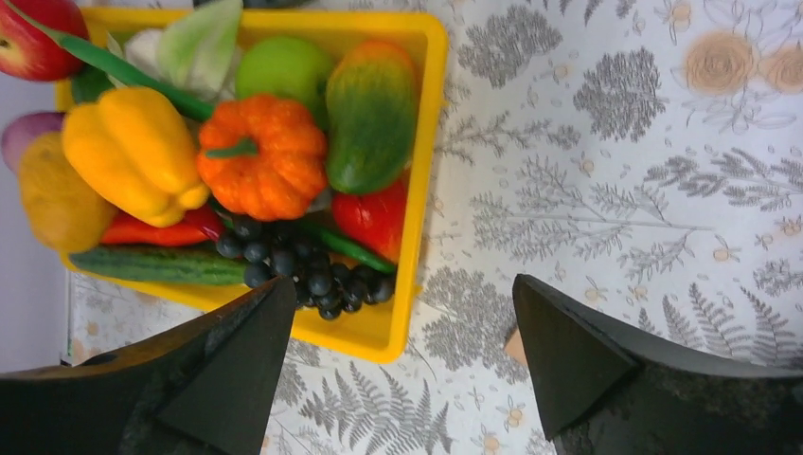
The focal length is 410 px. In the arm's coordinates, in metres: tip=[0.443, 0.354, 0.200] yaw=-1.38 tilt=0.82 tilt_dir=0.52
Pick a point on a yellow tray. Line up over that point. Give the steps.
Yellow tray: at (366, 334)
Spot straight below the gripper: (484, 228)
Offset right in the image ≈ -0.083 m
Offset up in the image ≈ -0.080 m
Image right, in the arm's axes = (cos(yaw), sin(yaw)) = (cos(-1.38), sin(-1.38)) = (0.190, -0.982)
Image up, in the arm's axes = (-sin(yaw), cos(yaw)) = (0.982, 0.190)
Move = offset right * image right + offset up * image up = -0.083 * (0.190, -0.982) + (-0.080) * (0.982, 0.190) = (-0.094, 0.066) m
Target = tip + move = (0.443, 0.354) + (-0.094, 0.066) = (0.349, 0.420) m
Distance to move = sqrt((-0.094)^2 + 0.066^2) = 0.115 m
Lined up before the move (within 0.02 m)? 0.115 >= 0.02, so no
